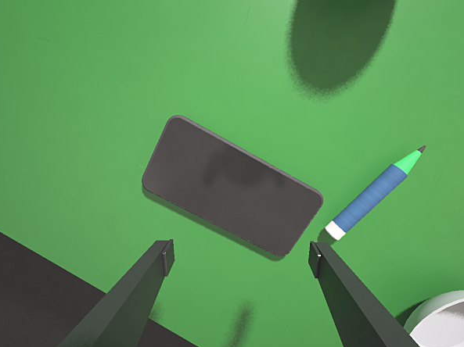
Is the marker positioned less than 230 mm from the arm's fingertips? (yes/no) yes
sideways + vertical offset from gripper axis to the bowl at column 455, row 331 Adjust 212 mm to the right and 135 mm down.
How far off are the gripper fingertips from the phone? The gap is 76 mm.
